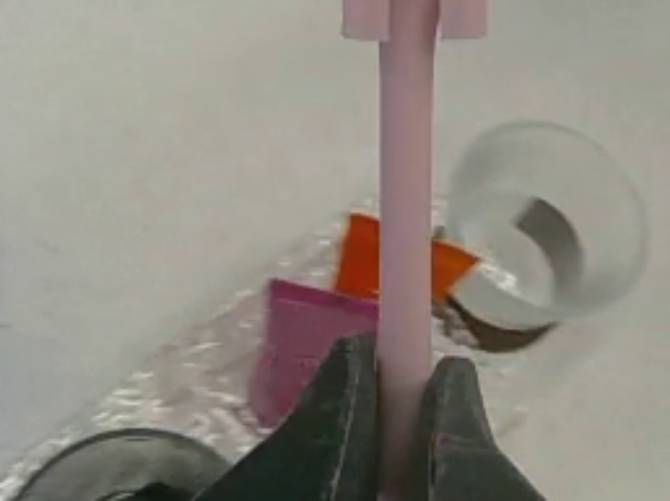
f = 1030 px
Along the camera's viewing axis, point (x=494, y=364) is 48 cm out.
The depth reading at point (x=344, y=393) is 12 cm.
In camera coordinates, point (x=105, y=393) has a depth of 45 cm.
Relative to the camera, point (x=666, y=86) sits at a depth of 57 cm.
